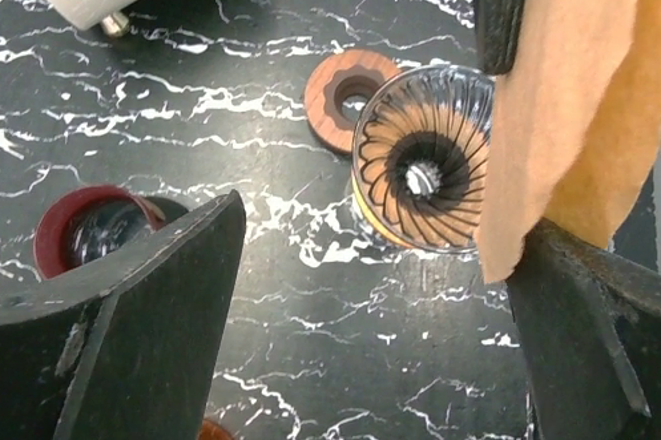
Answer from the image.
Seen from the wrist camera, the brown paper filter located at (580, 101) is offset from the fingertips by 39 millimeters right.
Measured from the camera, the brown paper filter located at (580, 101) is 93 millimeters away.
